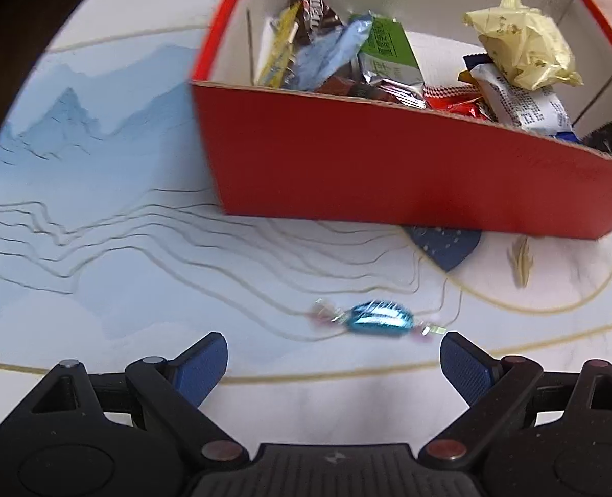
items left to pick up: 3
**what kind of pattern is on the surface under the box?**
it has thin wavy lines and pale blue mountain shapes on a white background.

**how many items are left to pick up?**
3 items

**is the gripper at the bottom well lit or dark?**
mostly dark

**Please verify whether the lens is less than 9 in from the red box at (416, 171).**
Yes.

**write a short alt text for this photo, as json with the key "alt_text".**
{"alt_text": "a gripper above a patterned surface with a shiny blue wrapped candy near a red box of wrappers"}

